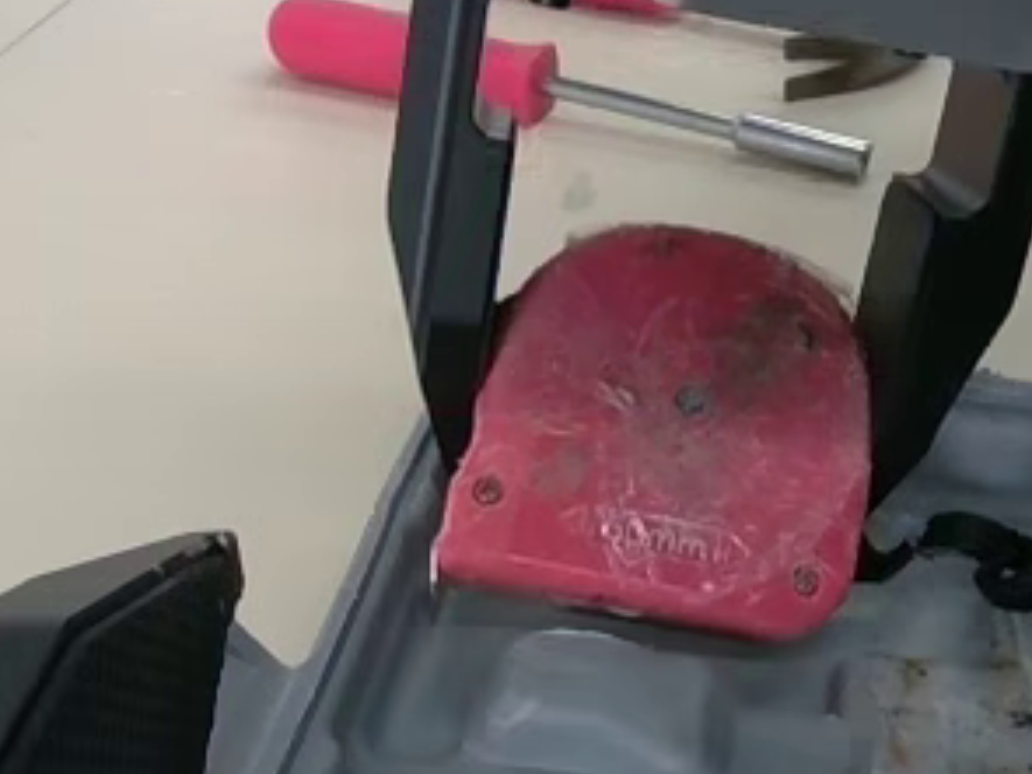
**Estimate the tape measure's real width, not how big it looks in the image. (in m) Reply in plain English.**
Edge to edge, the tape measure spans 0.055 m.

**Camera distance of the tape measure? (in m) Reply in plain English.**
The tape measure is at a depth of 0.191 m.

